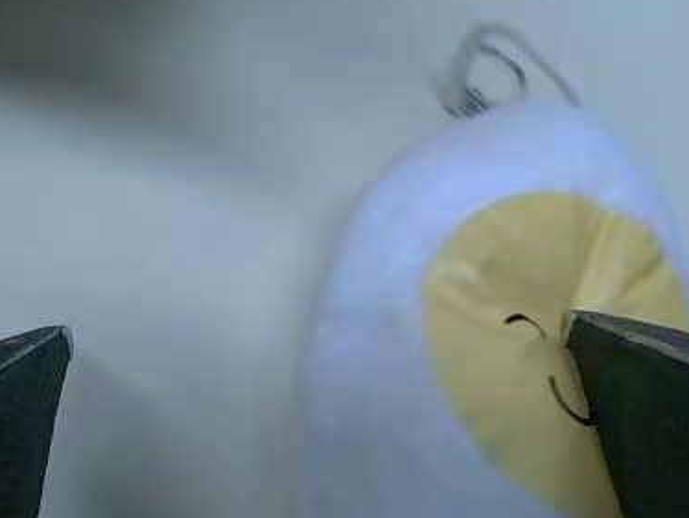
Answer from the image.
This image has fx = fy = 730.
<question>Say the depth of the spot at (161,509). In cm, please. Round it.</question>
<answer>10 cm.</answer>
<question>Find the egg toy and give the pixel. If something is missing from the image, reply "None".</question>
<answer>(502,415)</answer>
